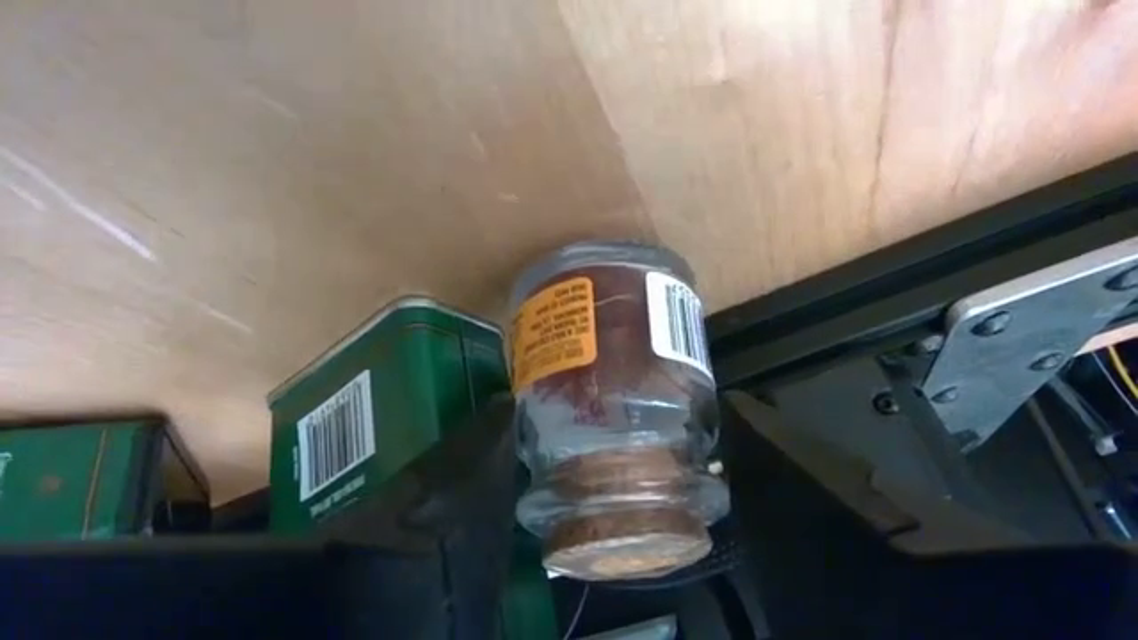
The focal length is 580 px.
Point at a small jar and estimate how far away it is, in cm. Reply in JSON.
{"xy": [623, 504], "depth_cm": 8.7}
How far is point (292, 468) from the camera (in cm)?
12.4
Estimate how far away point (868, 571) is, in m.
0.062
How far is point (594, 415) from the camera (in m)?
0.091
